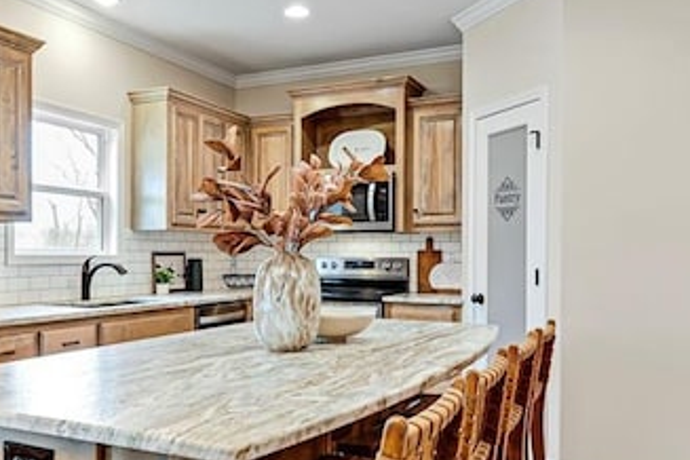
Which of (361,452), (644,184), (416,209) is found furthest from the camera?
(416,209)

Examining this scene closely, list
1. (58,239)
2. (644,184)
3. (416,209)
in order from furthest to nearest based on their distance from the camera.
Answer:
(416,209)
(58,239)
(644,184)

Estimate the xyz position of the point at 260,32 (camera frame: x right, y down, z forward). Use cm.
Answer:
(-60, -137, 491)

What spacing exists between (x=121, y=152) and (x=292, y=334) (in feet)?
10.1

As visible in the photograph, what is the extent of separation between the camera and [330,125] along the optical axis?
19.2ft

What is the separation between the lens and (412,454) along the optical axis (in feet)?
3.59

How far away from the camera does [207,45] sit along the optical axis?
16.9 feet

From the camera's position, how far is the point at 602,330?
3.66 metres

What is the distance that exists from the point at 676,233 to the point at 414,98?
2321mm

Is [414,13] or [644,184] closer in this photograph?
[644,184]

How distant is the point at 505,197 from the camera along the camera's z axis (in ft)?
14.0

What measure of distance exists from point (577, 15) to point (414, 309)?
209cm

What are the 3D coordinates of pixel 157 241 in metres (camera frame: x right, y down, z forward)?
(-1.40, 0.09, 5.08)

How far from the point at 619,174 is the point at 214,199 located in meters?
2.34

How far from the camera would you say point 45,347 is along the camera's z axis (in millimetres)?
3228

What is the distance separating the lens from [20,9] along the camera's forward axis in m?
3.87

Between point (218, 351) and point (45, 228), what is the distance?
2.53 meters

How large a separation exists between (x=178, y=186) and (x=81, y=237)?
767mm

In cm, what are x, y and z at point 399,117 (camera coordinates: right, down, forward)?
(39, -82, 524)

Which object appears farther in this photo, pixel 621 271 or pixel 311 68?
pixel 311 68

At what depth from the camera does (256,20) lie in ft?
15.2

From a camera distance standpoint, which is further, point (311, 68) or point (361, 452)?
point (311, 68)

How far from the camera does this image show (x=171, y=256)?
5.20 m
